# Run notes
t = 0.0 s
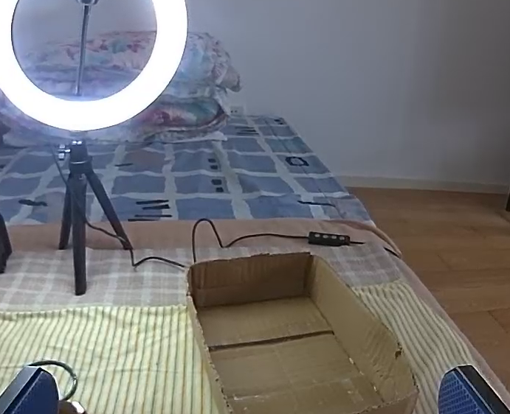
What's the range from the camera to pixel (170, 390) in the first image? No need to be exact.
414 mm
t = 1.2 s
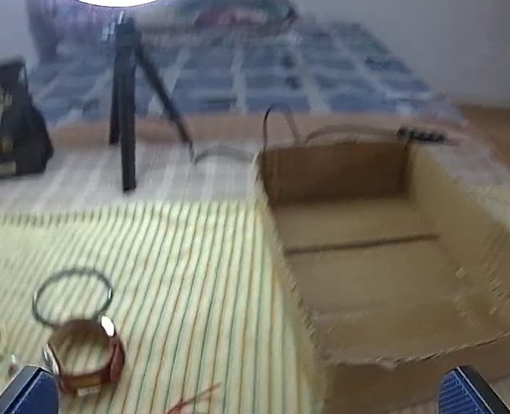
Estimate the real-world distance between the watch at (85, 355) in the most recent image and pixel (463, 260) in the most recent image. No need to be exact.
313 mm
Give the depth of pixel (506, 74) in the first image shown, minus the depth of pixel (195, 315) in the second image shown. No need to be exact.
1538 mm
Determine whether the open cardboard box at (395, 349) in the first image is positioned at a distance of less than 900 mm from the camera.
Yes
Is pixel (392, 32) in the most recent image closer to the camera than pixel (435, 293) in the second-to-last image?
No
